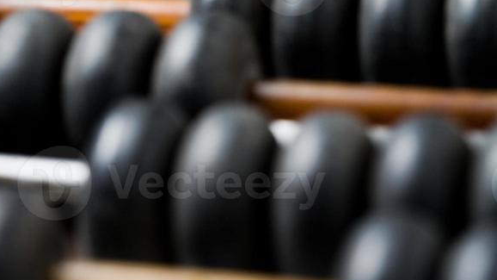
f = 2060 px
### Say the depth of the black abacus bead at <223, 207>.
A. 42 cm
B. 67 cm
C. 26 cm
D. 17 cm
C

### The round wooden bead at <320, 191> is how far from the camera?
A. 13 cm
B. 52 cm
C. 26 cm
C

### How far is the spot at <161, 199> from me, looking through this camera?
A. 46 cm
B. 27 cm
B

